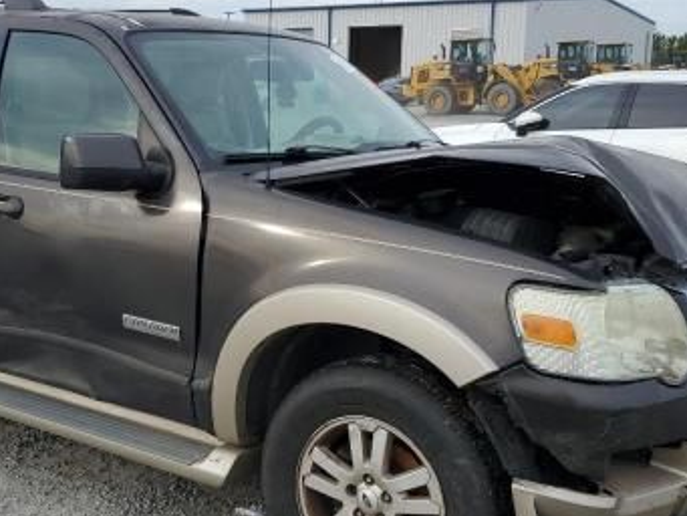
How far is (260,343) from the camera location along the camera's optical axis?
3377 mm

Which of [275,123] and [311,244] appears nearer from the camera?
[311,244]

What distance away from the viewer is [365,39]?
5307 centimetres

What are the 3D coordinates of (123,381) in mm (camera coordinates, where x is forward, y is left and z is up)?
(3759, 772, -435)

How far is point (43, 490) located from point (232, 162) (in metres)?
1.62

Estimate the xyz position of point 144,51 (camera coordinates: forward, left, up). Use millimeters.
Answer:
(3944, 722, 744)

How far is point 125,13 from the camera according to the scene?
4.37m

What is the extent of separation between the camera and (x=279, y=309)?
331cm

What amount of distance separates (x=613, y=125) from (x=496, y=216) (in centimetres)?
739

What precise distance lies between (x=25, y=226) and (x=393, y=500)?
176 cm

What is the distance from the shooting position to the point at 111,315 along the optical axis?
3762 millimetres

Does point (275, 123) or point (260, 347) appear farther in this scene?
point (275, 123)

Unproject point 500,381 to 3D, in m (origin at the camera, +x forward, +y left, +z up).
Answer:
(2.96, -0.43, -0.34)

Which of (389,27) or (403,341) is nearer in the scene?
(403,341)

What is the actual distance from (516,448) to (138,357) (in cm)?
140

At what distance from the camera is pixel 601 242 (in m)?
3.50

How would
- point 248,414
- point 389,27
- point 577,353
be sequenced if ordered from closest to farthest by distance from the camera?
point 577,353 < point 248,414 < point 389,27

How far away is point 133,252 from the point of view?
12.1 feet

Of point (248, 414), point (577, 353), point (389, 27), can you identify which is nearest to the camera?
point (577, 353)

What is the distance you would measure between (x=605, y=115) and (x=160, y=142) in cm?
762

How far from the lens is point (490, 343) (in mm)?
2983

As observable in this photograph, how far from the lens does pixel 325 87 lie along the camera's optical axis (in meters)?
4.57

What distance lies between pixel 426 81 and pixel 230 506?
3377cm
